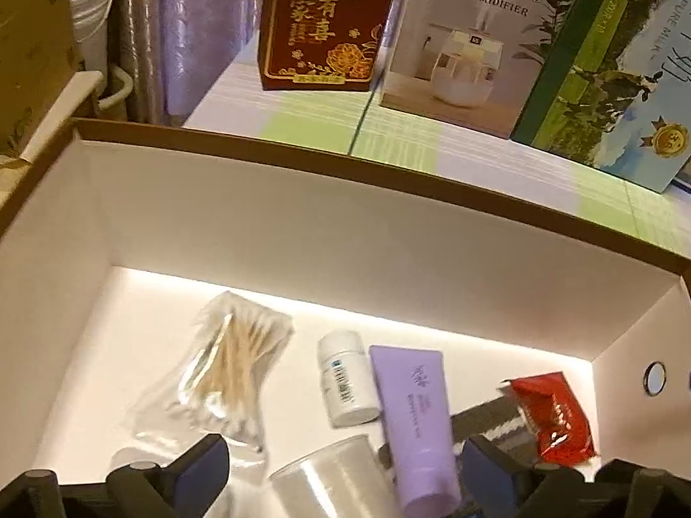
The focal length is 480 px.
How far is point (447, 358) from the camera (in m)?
0.29
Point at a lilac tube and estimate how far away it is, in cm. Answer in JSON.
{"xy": [410, 377], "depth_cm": 26.2}
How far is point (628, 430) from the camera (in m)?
0.25
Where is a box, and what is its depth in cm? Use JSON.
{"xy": [486, 5], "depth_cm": 32.1}
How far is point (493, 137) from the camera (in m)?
0.43
